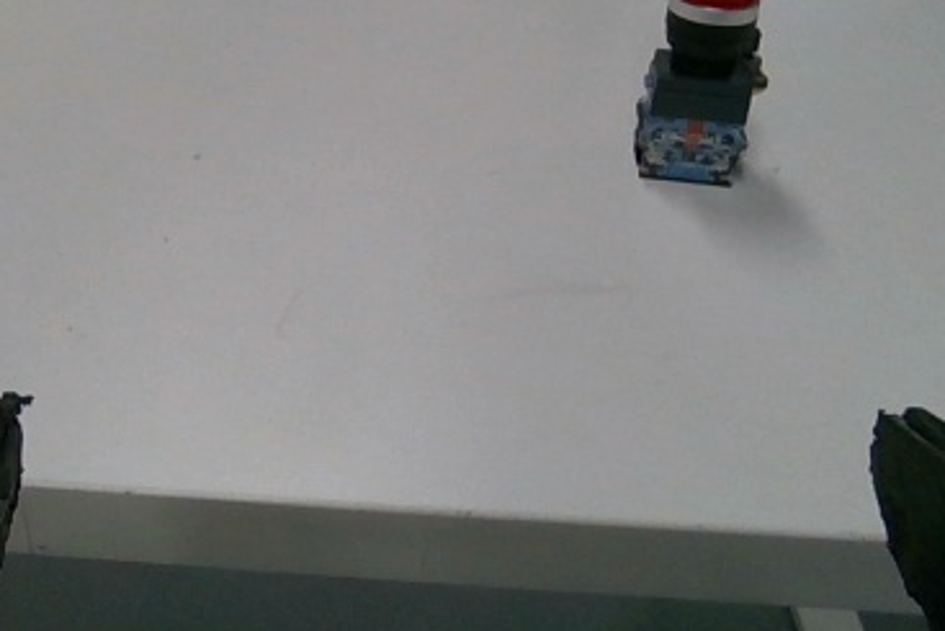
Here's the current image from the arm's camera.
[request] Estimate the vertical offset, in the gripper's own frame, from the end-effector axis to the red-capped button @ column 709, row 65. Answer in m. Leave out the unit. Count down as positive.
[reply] 0.06
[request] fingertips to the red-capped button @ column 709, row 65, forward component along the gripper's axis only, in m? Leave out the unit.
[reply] 0.24
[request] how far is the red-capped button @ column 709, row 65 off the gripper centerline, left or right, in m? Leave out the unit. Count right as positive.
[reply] 0.11
